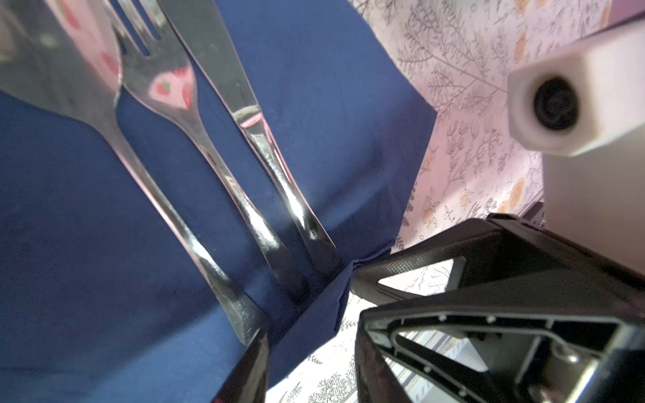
Input: does the fork at 160,81 fall within 51 mm of gripper tips
Yes or no?
Output: no
